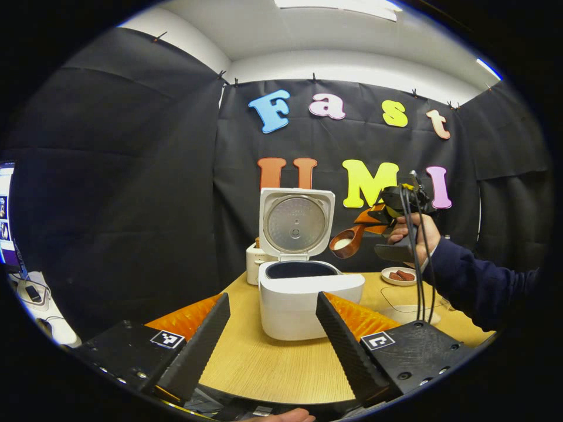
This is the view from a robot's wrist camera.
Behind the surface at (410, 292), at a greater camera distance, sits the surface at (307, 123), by 46 centimeters.
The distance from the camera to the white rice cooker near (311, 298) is 30 centimeters.
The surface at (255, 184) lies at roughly 102 centimeters from the camera.
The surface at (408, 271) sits 73 centimeters from the camera.
